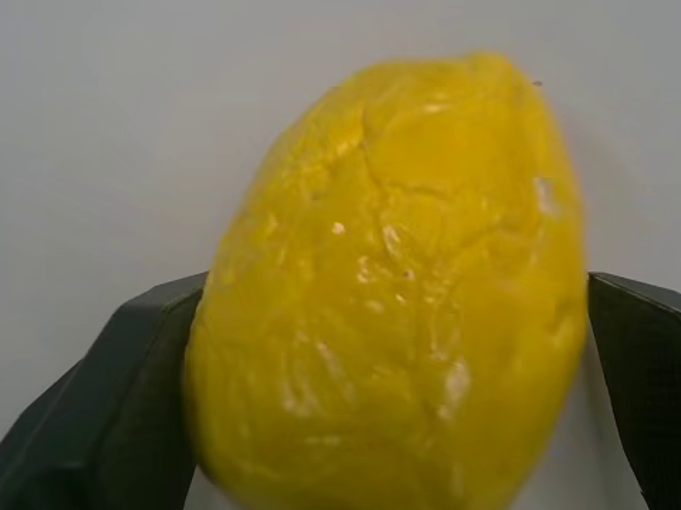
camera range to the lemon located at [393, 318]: 61 mm.
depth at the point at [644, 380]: 76 mm.
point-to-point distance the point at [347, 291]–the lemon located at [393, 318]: 6 mm.
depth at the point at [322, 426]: 60 mm.
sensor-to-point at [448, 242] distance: 63 mm.
